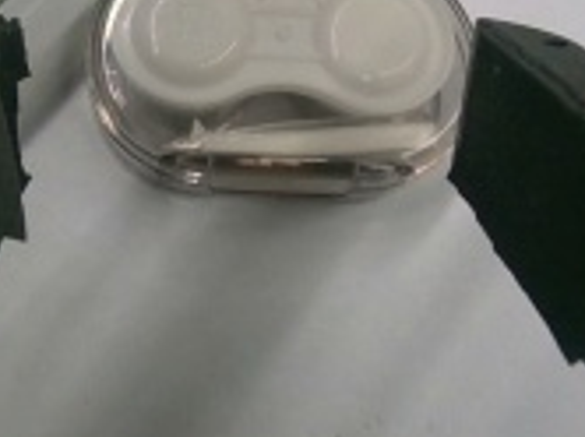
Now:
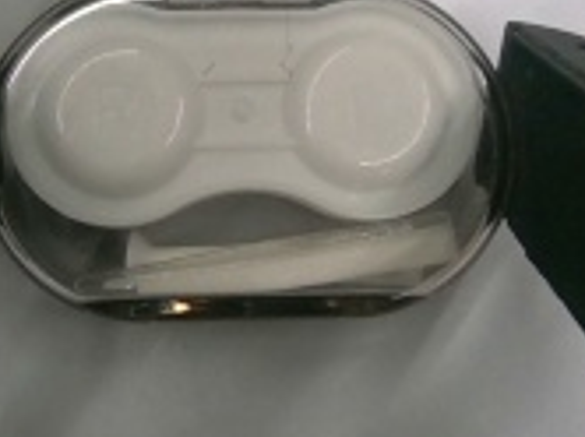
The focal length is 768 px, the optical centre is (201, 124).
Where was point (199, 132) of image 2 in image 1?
[259, 52]
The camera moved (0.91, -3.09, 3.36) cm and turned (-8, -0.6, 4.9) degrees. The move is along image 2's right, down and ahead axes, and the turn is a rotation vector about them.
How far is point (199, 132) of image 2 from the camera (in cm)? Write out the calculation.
Same point in image 1: (259, 52)
Lens distortion: small
Without the rotation = (259, 52) rotated by (8, 0.6, -4.9) degrees = (257, -64)
Shift in y = -64 − 132 = -196 px
Pixels from centre = -64 − 124 = -188 px
Depth = (focal length × move down − pixels from centre × move ahead) / shift = (768 × (-3.09) − (-188) × 3.36) / (-196) = (-2373.12 − (-631.68)) / (-196) = -1741.44 / (-196) = 8.9 cm
